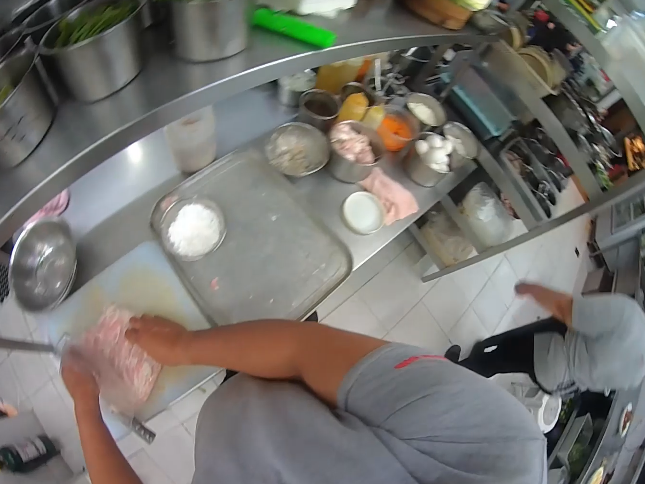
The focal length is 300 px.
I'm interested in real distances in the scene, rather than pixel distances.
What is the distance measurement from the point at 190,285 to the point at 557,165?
1.697 m

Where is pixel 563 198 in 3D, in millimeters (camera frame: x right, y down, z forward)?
(1147, -210, 1046)

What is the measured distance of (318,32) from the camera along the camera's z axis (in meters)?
0.311

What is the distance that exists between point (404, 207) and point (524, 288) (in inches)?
27.03

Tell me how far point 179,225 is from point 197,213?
53mm

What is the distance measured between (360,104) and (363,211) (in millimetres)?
301

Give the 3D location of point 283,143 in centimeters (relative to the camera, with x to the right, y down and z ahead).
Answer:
(-10.9, -27.8, 79.6)

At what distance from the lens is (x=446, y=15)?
432 mm

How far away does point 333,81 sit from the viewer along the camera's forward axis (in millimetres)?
849

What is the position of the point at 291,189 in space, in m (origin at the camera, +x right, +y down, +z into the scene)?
(-0.082, -0.137, 0.765)

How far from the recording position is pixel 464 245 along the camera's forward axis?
5.230 ft

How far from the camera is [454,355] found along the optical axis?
1.674m

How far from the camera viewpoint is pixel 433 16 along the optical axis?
17.25 inches

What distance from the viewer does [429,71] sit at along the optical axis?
100.5cm

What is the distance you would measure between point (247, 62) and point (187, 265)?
481mm

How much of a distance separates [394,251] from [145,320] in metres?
1.485

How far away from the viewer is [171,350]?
0.437 m

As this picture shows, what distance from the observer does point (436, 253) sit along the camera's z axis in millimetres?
1568
